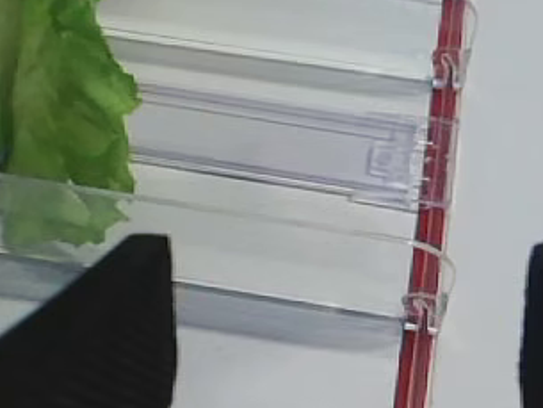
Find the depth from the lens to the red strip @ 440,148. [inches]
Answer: Estimated at 13.1 inches.
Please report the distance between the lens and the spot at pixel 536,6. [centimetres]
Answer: Approximately 36.6 centimetres.
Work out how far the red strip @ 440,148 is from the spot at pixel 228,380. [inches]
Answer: ~4.6 inches
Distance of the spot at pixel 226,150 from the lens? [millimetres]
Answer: It's roughly 334 millimetres from the lens.
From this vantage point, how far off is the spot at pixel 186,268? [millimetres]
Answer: Depth: 311 millimetres.
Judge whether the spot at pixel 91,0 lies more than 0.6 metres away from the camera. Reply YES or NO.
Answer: NO
